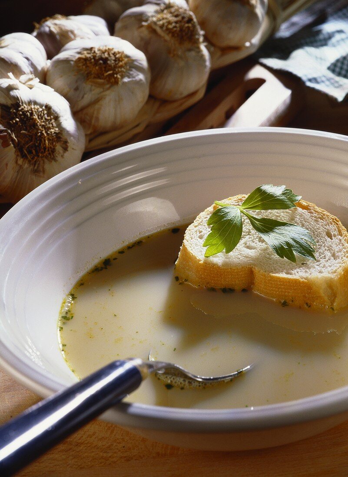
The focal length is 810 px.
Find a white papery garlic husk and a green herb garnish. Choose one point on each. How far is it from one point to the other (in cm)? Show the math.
White papery garlic husk: at (101, 81), depth: about 43.5 cm
Green herb garnish: at (263, 226), depth: about 36.0 cm
Gap across the image: about 11.2 cm
Depth gap = 43.5 - 36.0 = 7.5 cm
Straight-line distance = sqrt(gap across the image^2 + depth gap^2) = sqrt(11.2^2 + 7.5^2) = 13.5 cm
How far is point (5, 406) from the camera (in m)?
0.320
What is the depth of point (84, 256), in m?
0.377
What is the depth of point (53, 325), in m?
0.343
